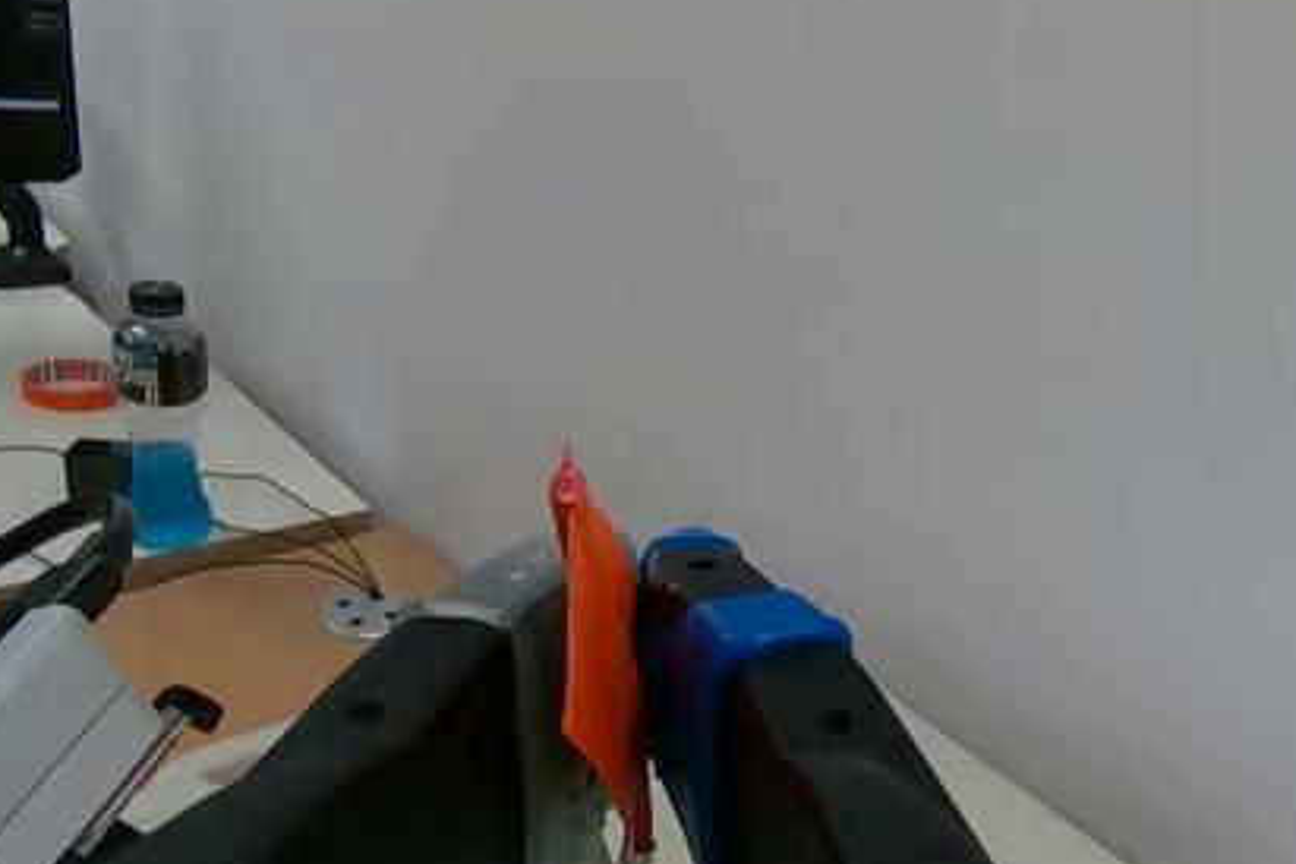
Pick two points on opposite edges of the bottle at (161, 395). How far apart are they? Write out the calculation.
True span ≈ 22.6 cm
Opposite edges: (159, 281), (164, 549)
Apparent span = √((164 − 159)² + (549 − 281)²) = 268 px
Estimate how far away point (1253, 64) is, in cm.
53.0
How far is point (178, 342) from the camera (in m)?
0.95
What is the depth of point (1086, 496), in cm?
63.6
